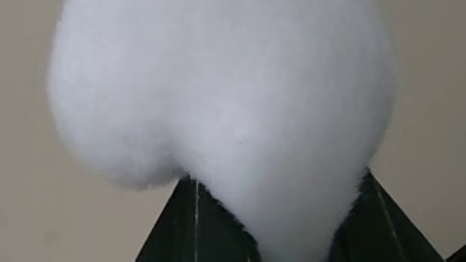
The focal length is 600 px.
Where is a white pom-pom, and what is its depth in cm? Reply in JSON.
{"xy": [223, 47], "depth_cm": 6.7}
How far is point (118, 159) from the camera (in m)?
0.075
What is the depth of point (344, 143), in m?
0.066
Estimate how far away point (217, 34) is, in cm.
6.7
